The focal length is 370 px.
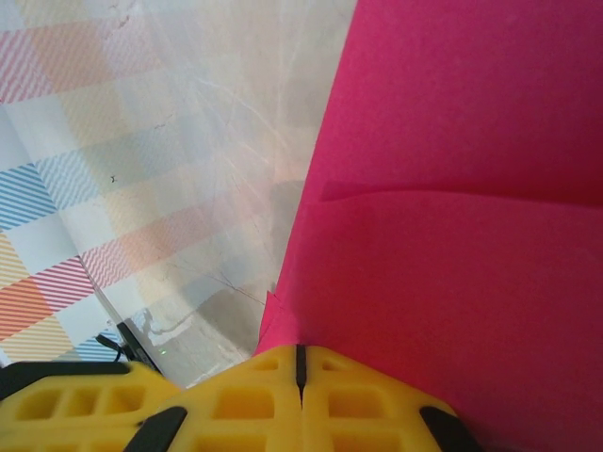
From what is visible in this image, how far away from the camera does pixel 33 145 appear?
16.13 inches

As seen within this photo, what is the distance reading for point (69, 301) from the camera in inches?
25.87

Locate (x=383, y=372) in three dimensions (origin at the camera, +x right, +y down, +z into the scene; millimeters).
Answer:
(17, 29, 73)

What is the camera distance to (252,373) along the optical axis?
0.247 ft

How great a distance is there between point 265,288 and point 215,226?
0.024 metres

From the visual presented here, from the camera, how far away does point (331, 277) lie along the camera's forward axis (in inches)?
2.77

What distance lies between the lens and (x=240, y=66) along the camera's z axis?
0.218ft

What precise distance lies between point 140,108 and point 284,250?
68 mm

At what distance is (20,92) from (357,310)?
1.173ft

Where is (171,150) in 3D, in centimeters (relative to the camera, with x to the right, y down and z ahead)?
(-3.7, -2.3, 10.8)

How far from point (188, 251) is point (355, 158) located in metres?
0.100

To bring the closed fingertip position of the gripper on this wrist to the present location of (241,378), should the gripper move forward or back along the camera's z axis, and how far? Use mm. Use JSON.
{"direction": "back", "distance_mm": 19}

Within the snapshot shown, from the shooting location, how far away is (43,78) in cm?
20.5

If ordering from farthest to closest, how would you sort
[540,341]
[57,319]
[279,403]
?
[57,319] > [279,403] > [540,341]

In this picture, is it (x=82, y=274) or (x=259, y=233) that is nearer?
(x=259, y=233)

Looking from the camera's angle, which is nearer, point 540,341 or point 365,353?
point 540,341

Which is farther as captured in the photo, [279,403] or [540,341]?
[279,403]

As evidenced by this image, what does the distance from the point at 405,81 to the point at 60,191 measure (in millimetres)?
452

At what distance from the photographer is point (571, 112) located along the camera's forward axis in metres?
0.034

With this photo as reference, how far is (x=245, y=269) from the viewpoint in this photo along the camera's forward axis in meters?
0.105

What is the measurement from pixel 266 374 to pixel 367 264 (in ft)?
0.108

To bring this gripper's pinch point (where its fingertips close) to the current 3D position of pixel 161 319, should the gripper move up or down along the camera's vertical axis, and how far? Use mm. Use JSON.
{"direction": "down", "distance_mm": 29}

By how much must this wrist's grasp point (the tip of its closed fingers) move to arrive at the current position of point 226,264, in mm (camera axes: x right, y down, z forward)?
(-23, -24, 21)

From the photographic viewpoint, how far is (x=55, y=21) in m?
0.141

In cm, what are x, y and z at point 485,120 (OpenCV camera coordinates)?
(2.0, -1.1, 3.9)

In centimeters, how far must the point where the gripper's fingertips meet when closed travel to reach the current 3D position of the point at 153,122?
8.2

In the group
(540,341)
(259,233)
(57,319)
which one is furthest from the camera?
(57,319)
